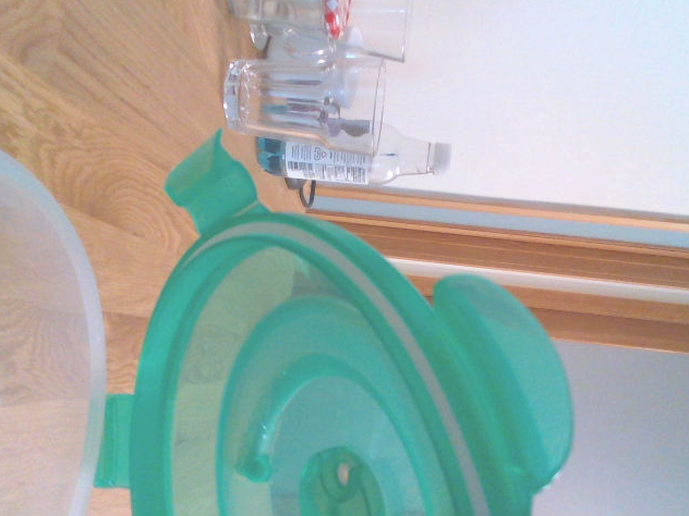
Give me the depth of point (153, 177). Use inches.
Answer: 18.3
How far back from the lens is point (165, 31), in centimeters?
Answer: 45.7
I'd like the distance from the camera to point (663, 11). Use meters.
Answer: 0.840
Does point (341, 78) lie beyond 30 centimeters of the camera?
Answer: yep
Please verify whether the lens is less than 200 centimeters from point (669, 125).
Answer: yep
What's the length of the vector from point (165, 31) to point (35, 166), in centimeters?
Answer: 16.7
